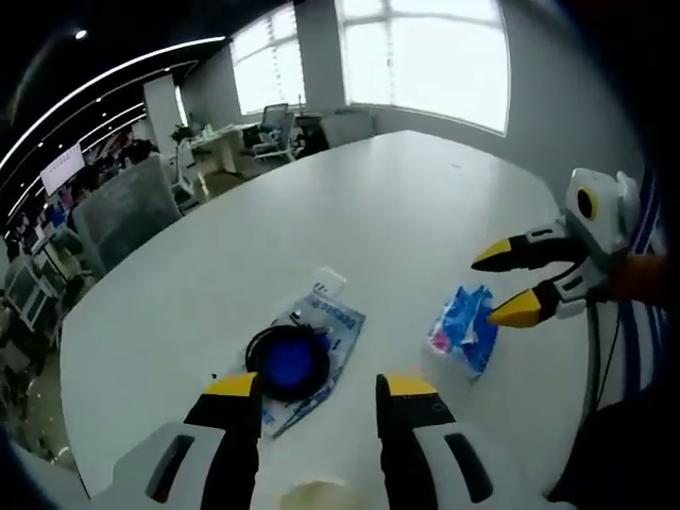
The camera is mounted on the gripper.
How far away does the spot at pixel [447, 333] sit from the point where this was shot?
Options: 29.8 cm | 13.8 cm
29.8 cm

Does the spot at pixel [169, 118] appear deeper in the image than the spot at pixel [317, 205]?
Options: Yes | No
Yes

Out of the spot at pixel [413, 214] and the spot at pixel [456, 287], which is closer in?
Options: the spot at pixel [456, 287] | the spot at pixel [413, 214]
the spot at pixel [456, 287]

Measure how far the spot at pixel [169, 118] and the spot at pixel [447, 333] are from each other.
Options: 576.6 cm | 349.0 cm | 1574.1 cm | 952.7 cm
576.6 cm

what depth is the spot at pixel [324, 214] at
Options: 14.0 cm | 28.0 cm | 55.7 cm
55.7 cm

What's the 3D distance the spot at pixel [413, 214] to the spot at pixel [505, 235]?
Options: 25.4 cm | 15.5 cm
25.4 cm

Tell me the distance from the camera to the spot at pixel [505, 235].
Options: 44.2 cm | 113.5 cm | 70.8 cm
44.2 cm

